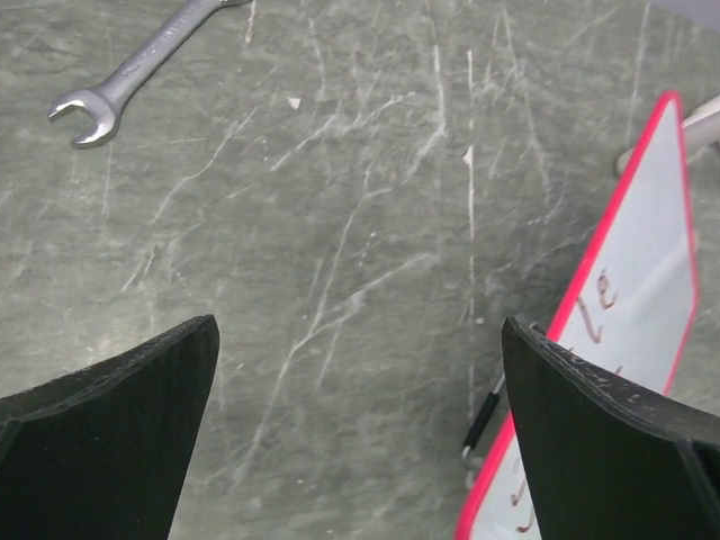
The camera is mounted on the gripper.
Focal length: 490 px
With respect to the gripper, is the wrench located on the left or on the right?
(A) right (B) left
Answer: (B) left
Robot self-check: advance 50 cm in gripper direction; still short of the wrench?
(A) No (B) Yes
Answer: (A) No
